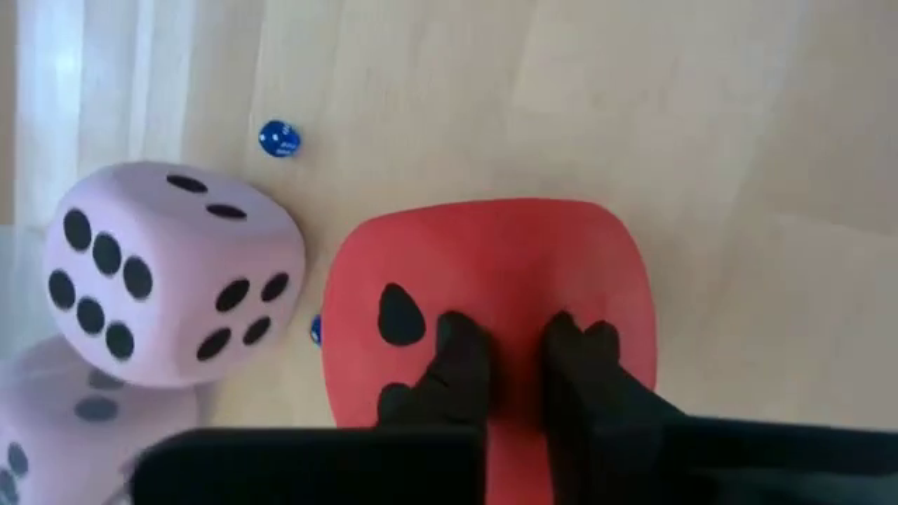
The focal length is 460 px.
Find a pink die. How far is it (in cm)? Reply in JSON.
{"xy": [160, 286], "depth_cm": 17.3}
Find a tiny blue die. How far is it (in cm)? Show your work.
Location: (278, 138)
Endpoints: (258, 138), (300, 138)
Span in the image = 300 - 258 = 42 px
Actual span ≈ 2.1 cm
Distance from the camera = focal length * actual span / span in the image = 460 * 2.1 / 42 = 23.0 cm
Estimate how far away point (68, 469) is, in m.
0.189
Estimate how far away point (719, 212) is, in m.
0.179
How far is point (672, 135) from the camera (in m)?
0.180
